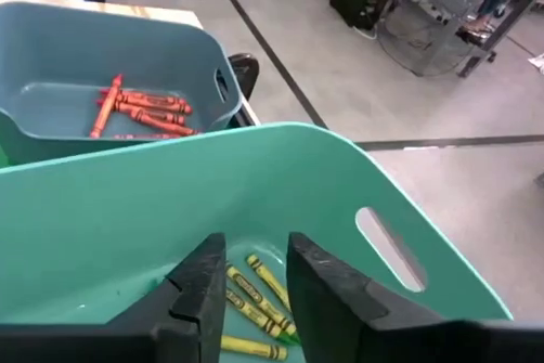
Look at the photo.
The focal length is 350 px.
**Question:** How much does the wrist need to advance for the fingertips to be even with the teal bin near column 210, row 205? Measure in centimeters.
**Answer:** 12.9 cm.

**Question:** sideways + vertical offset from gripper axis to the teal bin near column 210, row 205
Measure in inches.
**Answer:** Left by 0.9 in, down by 1.5 in.

